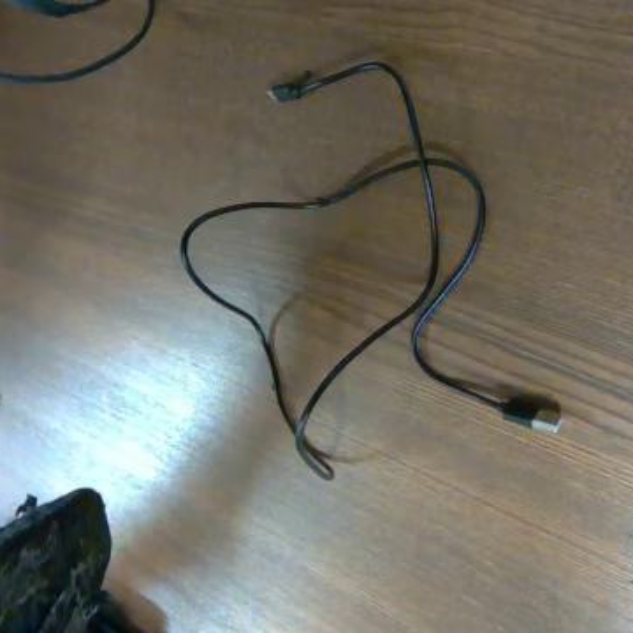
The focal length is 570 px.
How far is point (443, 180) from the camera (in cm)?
31.0
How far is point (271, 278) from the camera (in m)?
0.367
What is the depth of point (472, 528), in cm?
33.0
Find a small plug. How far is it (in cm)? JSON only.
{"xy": [530, 412], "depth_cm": 30.1}
